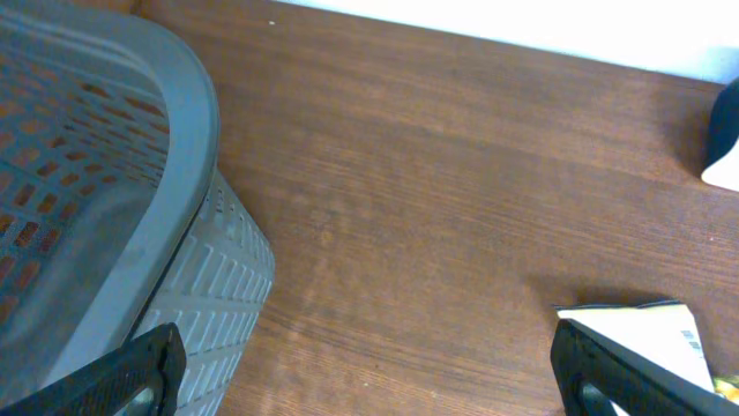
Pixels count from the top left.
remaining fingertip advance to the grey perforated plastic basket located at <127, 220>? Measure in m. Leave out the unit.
0.291
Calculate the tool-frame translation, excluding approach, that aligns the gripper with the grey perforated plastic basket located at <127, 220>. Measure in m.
left: 0.268, down: 0.119
